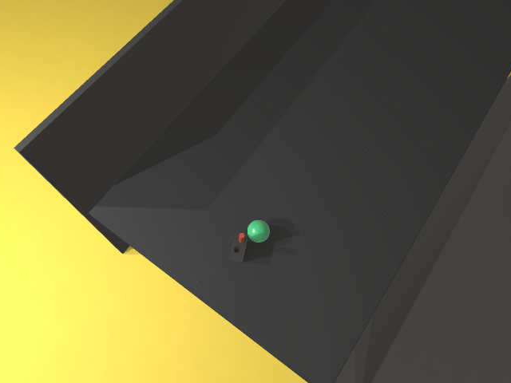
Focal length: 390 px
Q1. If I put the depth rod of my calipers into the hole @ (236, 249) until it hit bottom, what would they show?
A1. 2.5 centimetres.

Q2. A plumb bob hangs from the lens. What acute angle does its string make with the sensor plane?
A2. 66 deg.

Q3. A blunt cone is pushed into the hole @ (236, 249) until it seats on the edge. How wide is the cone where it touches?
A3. 1.8 centimetres.

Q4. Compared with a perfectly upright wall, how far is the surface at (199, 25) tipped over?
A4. 0 deg.

